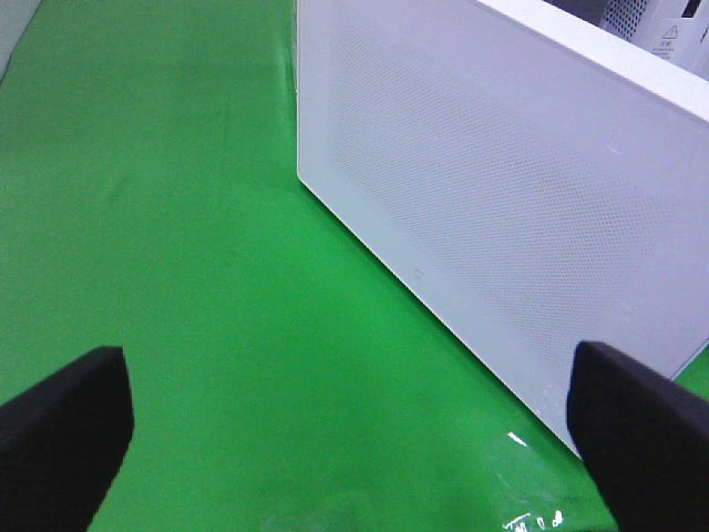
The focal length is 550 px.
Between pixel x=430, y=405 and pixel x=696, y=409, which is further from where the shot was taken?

Pixel x=430, y=405.

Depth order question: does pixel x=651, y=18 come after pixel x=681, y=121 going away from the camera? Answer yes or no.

Yes.

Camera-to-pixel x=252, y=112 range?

0.644 meters.

